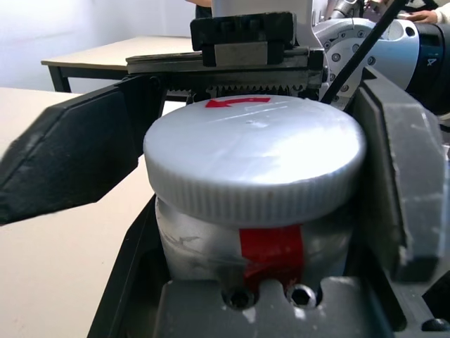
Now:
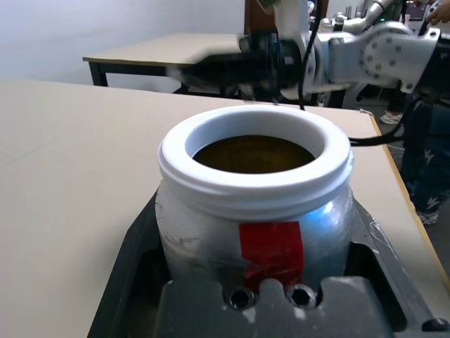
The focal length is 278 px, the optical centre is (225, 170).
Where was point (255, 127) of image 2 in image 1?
moved
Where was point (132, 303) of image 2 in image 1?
on the gripper
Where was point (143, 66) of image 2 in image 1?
[107, 70]
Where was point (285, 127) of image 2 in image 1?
moved
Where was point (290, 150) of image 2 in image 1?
moved
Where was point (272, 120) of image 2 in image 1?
moved
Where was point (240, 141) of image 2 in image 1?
moved
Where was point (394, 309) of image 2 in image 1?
on the gripper
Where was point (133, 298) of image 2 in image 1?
on the gripper
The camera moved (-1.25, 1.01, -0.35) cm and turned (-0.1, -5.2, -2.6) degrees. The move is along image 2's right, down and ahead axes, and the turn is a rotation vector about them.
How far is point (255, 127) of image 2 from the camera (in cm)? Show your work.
Match in image 1: it moved, so can't triangulate
Depth by eye: about 10.1 cm
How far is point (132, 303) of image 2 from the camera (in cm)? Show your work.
Match in image 1: it moves with the camera, so can't triangulate
Depth by eye: about 7.0 cm
